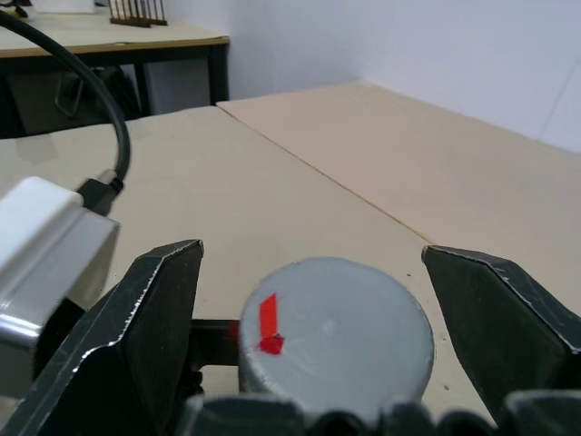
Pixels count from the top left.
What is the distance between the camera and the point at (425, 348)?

8.2cm

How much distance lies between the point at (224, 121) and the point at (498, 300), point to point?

58.4cm

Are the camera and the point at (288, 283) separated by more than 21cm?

nope

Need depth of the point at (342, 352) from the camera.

7.2cm

